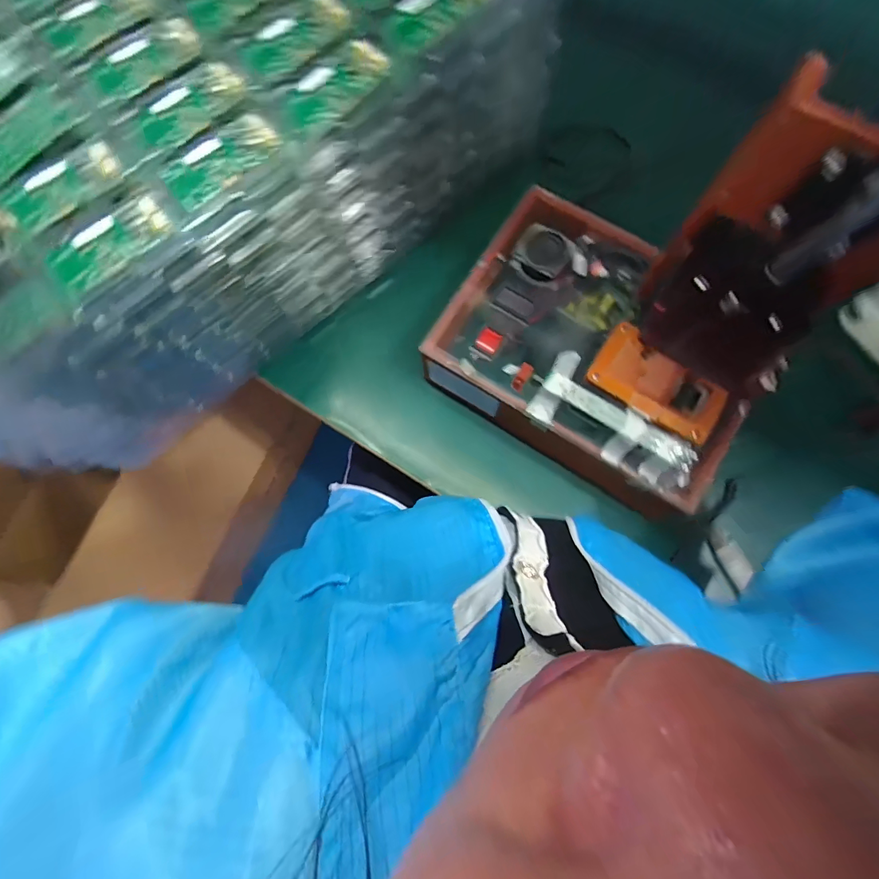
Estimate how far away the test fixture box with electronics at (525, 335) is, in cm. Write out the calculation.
Edges: (470, 271), (736, 434)
Physical size ≈ 33.7 cm
Size in the image = sqrt((736 - 470)^2 + (434 - 271)^2) = 312 px
Focal length ≈ 420 px
Depth = focal length * physical size / size in the image = 420 * 33.7 / 312 = 45.4 cm
